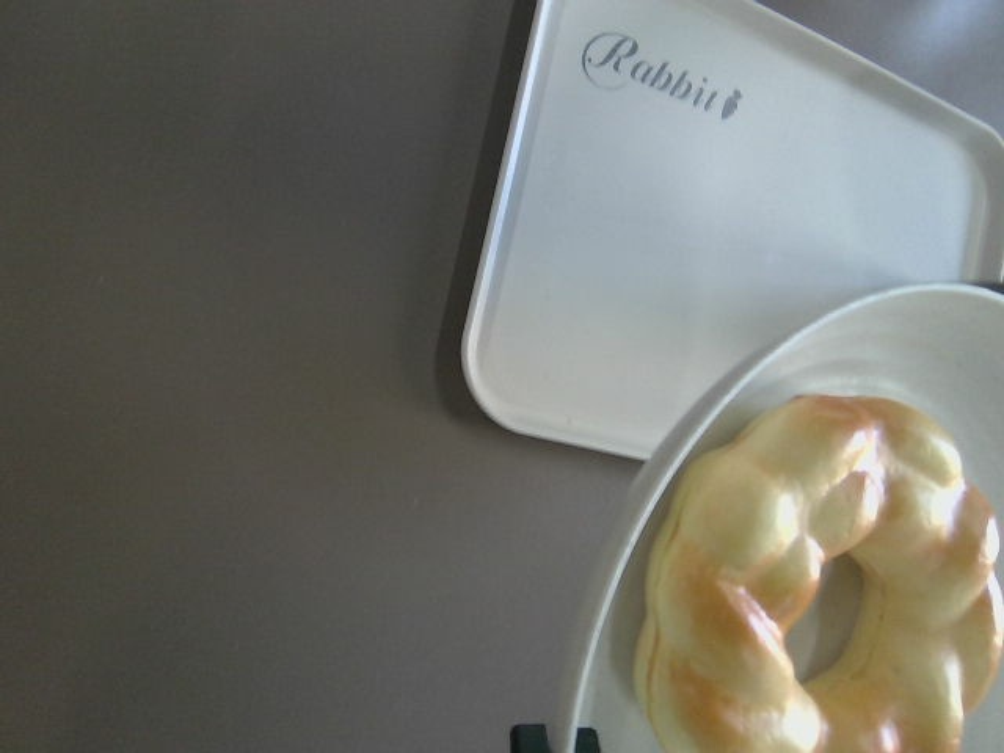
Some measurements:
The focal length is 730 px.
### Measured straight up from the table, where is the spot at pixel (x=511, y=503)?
0 mm

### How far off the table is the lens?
299 mm

